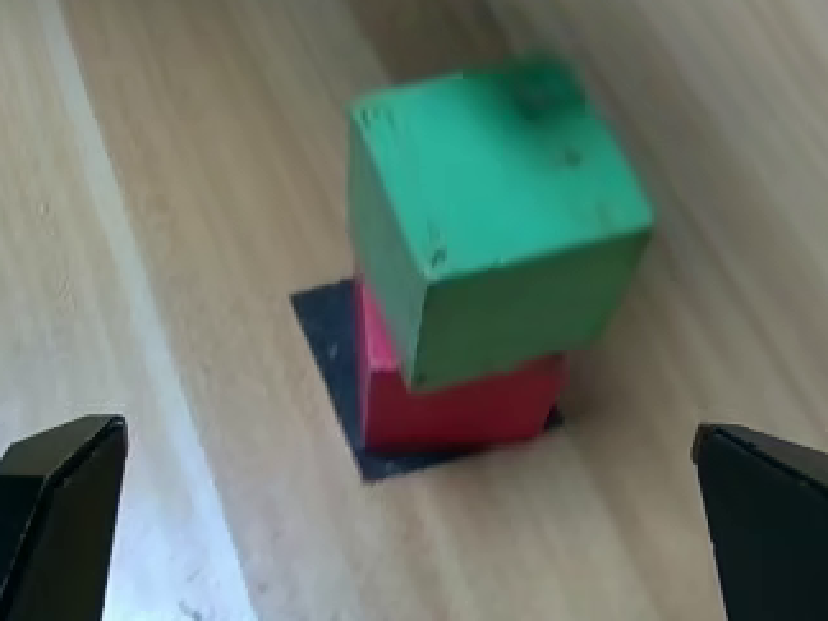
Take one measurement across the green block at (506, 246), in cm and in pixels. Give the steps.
True size ≈ 5.4 cm
Edges: (464, 75), (534, 356)
Apparent size = √((534 - 464)² + (356 - 75)²) = 290 px
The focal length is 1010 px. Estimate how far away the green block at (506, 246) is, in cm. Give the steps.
Distance from the camera = focal length · true size / apparent size = 1010 · 5.4 / 290 = 18.8 cm
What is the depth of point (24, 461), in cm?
10.8
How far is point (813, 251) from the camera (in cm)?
26.6
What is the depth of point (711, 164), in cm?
27.9
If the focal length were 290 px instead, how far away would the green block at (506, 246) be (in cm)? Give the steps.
Distance from the camera = focal length · true size / apparent size = 290 · 5.4 / 290 = 5.4 cm
